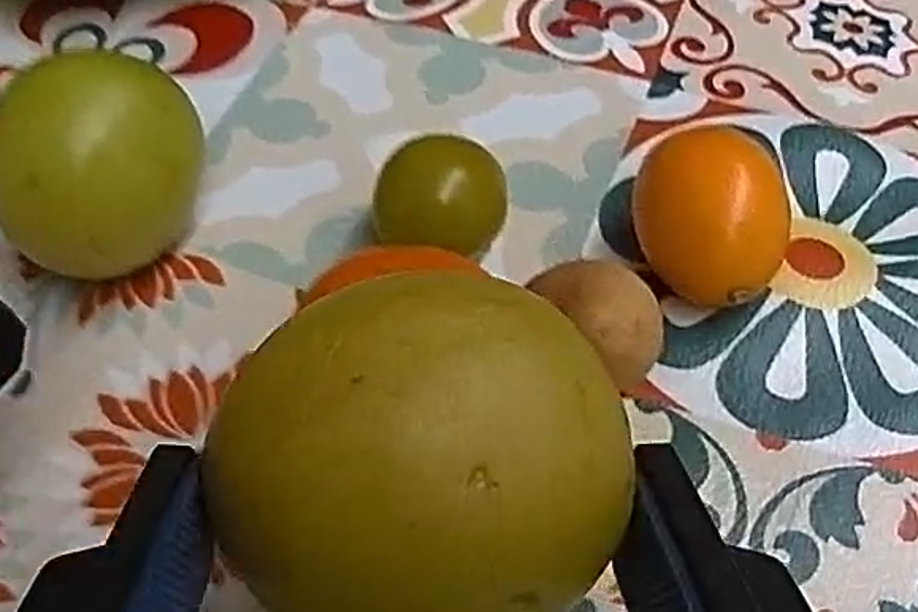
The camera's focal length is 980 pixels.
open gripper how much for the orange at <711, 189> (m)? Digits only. 0.031
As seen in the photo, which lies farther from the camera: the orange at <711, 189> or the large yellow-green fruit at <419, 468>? orange
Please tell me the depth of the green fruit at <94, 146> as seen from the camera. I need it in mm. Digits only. 185
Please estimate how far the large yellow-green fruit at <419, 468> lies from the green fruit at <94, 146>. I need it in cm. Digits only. 11.3
